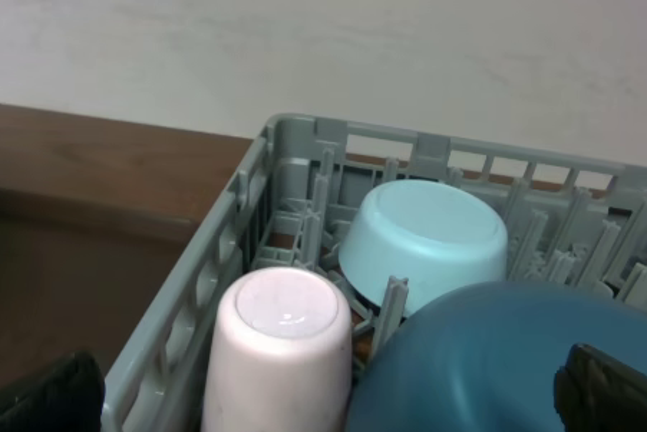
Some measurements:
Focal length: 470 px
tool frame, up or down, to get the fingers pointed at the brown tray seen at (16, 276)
down
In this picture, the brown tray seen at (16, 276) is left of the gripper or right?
left
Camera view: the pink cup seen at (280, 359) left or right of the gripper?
left
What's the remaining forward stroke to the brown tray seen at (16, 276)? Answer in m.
0.219 metres
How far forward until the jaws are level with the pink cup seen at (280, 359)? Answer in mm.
69 millimetres
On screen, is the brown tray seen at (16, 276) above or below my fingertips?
above
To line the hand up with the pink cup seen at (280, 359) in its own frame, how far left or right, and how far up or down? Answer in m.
0.017 metres left, 0.054 metres down
